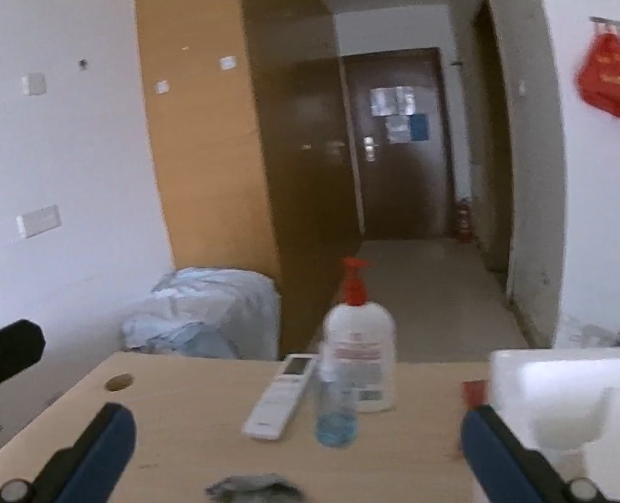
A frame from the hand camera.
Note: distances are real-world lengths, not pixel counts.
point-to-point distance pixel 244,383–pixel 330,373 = 21.8 cm
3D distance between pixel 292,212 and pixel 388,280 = 124.3 cm
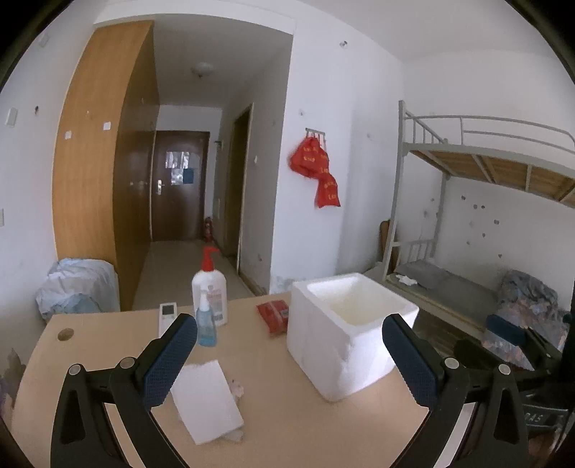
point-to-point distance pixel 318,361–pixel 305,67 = 204.4 cm
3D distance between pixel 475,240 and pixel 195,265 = 324.6 cm
